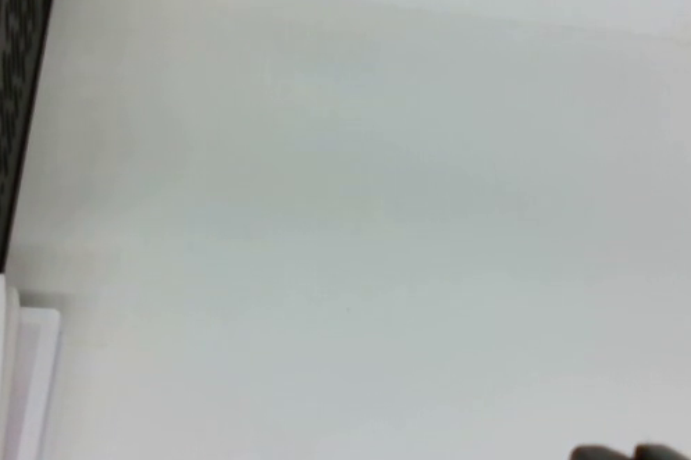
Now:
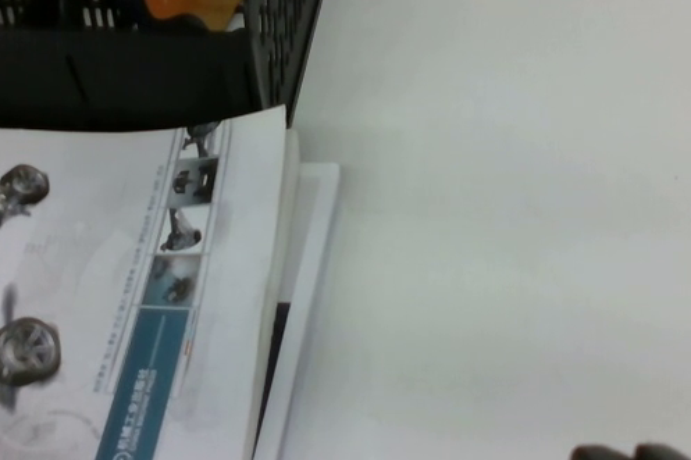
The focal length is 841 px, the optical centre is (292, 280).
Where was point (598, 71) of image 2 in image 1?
[292, 194]
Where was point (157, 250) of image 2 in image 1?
out of view
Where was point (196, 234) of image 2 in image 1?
out of view
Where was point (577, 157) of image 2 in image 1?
[273, 285]
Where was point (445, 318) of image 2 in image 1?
[160, 456]
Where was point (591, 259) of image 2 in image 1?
[282, 388]
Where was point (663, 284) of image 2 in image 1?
[336, 411]
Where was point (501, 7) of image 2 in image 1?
[209, 117]
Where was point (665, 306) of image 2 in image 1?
[336, 432]
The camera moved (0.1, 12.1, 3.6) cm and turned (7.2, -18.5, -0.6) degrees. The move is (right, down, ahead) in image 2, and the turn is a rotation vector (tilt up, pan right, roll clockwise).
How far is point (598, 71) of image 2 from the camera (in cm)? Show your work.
Same point in image 1: (292, 194)
Lens distortion: small
With the camera's turn undone = (292, 194) rotated by (-7.2, 18.5, 0.6) degrees = (573, 301)
Shift in y = 301 - 71 = 230 px
Pixels from centre = 301 - 280 = 21 px
Depth = (focal length * move down - pixels from centre * move ahead) / shift = (841 * 12.1 - 21 * 3.6) / 230 = (10176.1 - 75.6) / 230 = 10100.5 / 230 = 43.9 cm
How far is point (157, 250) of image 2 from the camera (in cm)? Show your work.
Same point in image 1: out of view, so can't triangulate
Depth: about 35.1 cm
